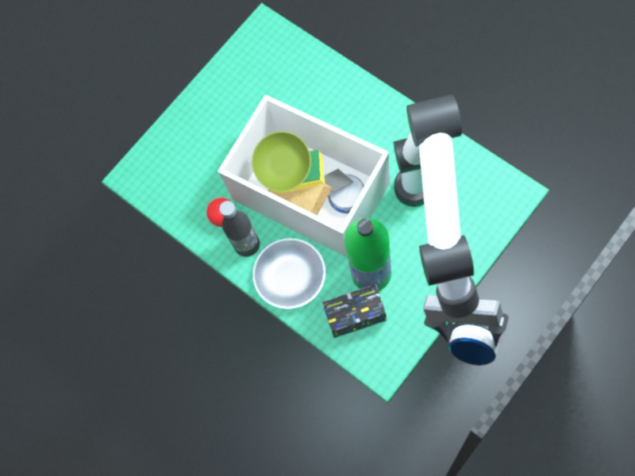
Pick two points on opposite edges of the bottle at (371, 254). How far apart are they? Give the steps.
Real span ≈ 8.4 cm
Edge pixels: (347, 256), (389, 253)
Span in the image = √((389 - 347)² + (256 - 253)²) = 42 px
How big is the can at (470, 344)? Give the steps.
Real span ≈ 8.3 cm
Edge pixels: (451, 339), (497, 351)
Span in the image = √((497 - 451)² + (351 - 339)²) = 48 px
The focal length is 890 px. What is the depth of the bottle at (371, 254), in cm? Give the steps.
Distance = focal length · real span / span in the image = 890 · 8.4 / 42 = 178.0 cm
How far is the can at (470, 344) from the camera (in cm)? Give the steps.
Distance = focal length · real span / span in the image = 890 · 8.3 / 48 = 153.9 cm
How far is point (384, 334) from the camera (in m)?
1.912
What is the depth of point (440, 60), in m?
2.899
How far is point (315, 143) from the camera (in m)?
2.021
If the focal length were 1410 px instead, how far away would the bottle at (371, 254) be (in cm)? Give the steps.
Distance = focal length · real span / span in the image = 1410 · 8.4 / 42 = 282.0 cm
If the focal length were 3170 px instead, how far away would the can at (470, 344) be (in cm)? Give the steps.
Distance = focal length · real span / span in the image = 3170 · 8.3 / 48 = 548.1 cm
